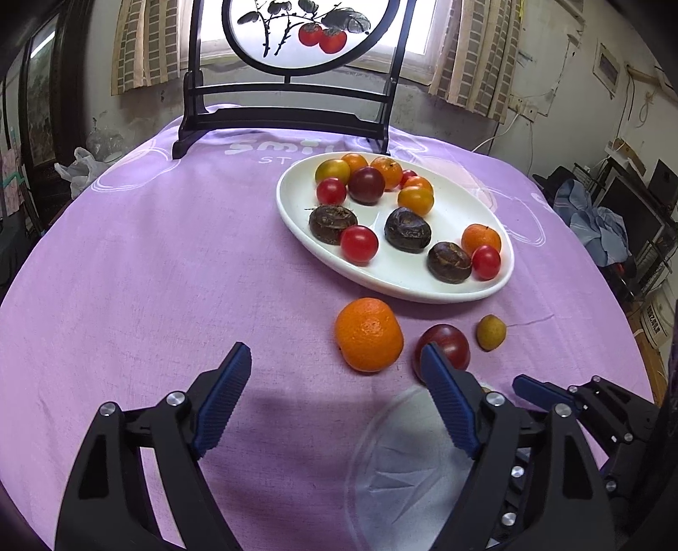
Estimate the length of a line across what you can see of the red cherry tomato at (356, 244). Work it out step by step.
Real span ≈ 3.0 cm
Edge pixels: (340, 244), (378, 244)
Span in the image = 378 - 340 = 38 px
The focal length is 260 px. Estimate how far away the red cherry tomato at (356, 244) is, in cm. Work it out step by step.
Depth = focal length * real span / span in the image = 260 * 3.0 / 38 = 20.5 cm
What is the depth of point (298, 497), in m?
0.102
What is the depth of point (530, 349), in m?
0.187
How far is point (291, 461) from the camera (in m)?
0.117
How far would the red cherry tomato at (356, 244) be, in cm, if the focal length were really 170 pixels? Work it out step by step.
Depth = focal length * real span / span in the image = 170 * 3.0 / 38 = 13.4 cm
